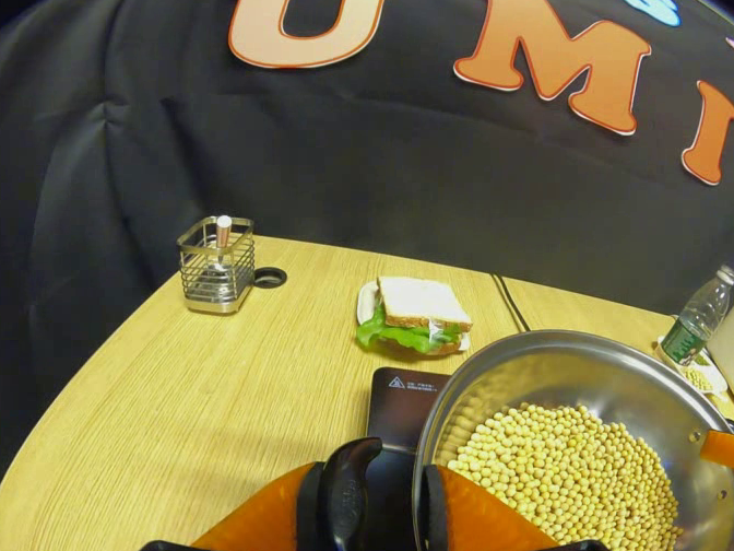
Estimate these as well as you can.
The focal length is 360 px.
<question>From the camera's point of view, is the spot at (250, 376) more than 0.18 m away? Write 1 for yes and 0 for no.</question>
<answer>1</answer>
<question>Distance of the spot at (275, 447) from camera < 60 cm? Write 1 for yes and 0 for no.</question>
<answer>1</answer>
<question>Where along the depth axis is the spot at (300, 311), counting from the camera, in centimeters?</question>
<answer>49.2 cm</answer>
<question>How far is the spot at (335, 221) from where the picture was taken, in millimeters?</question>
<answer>693 mm</answer>
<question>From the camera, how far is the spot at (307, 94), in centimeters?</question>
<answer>56.8 cm</answer>
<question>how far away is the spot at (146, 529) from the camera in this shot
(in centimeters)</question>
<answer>16.1 cm</answer>
